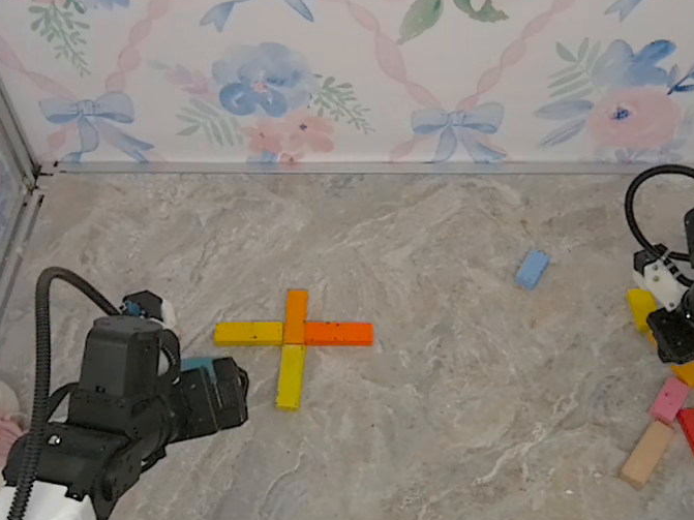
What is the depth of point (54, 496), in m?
0.534
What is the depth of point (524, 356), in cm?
101.9
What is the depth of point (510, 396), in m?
0.981
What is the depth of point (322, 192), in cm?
119.7
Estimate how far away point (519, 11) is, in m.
1.056
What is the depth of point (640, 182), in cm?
90.9
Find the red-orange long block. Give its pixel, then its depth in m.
(317, 332), 1.026 m
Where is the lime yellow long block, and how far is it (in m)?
(292, 366), 0.997 m
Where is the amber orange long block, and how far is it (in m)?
(299, 313), 1.054 m
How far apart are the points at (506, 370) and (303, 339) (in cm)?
26.7
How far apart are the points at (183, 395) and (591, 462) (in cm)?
50.3
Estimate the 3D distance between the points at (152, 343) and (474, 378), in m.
0.492
